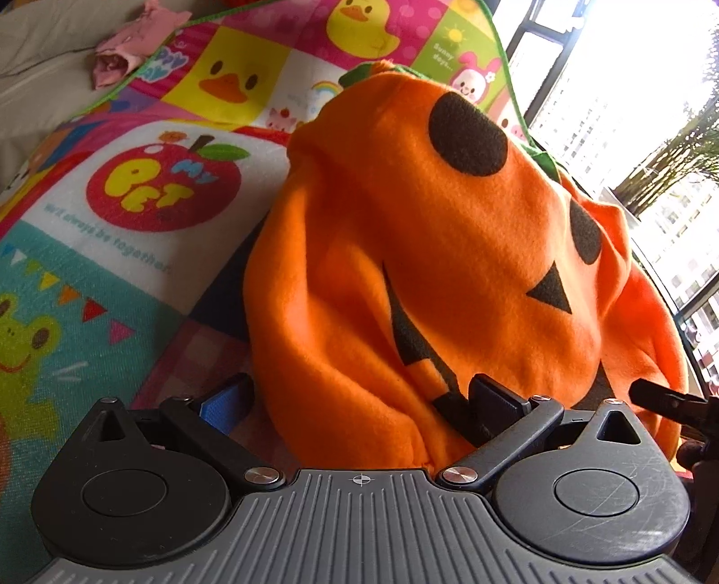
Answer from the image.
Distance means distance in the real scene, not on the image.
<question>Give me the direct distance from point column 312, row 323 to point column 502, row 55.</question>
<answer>61.8 cm</answer>
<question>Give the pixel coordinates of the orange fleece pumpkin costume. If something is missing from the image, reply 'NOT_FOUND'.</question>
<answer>column 449, row 250</answer>
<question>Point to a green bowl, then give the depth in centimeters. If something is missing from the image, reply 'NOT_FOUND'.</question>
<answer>NOT_FOUND</answer>
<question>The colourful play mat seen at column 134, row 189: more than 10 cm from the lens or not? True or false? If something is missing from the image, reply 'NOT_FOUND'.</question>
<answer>true</answer>
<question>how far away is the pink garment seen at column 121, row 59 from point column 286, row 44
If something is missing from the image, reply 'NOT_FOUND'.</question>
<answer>40.5 cm</answer>
